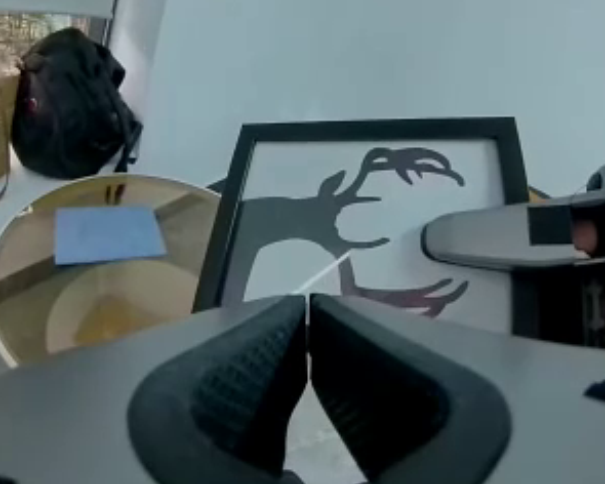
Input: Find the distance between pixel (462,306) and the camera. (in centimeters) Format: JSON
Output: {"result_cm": 17.0}
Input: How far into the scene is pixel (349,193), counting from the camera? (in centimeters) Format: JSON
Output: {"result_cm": 20.7}
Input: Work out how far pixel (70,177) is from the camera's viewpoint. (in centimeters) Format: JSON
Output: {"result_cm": 75.8}
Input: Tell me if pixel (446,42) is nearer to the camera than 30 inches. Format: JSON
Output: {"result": false}
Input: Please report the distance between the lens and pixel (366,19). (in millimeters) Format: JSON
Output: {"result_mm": 1383}
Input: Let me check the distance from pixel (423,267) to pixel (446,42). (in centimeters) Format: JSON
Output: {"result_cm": 166.5}
